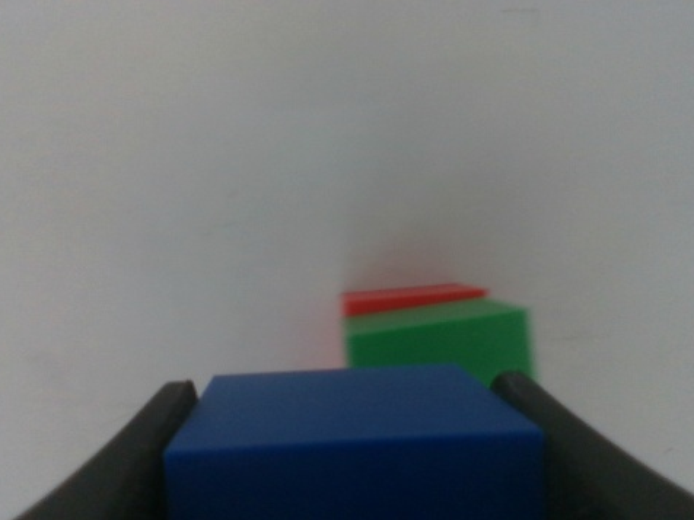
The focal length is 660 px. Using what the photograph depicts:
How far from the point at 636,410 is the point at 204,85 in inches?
8.87

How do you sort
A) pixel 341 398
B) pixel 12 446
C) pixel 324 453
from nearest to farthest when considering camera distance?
pixel 324 453 < pixel 341 398 < pixel 12 446

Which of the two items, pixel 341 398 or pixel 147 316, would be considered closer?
pixel 341 398

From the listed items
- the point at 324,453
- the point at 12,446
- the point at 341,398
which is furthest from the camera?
the point at 12,446

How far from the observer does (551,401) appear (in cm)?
10.3

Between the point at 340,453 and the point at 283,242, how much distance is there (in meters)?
0.19

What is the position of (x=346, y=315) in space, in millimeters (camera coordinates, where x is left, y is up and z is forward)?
(0, -21, 255)

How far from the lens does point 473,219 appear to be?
0.908 ft

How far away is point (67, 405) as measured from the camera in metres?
0.27

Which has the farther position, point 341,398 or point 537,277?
point 537,277

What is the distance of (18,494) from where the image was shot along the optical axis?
0.897 ft

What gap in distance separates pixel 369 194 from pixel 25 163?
144mm

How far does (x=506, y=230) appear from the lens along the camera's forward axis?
0.909 feet

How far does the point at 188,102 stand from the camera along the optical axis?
0.905ft

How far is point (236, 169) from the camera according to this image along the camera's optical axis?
0.28m

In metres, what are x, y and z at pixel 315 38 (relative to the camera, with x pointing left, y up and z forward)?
(0.013, 0.093, 0.277)

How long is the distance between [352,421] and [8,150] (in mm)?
235

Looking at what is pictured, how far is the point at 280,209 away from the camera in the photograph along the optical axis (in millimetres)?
275

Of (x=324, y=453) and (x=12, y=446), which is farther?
(x=12, y=446)

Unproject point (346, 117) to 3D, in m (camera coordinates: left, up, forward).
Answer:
(0.000, 0.060, 0.277)

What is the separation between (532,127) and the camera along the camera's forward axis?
0.912 ft

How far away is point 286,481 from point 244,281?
0.614 feet
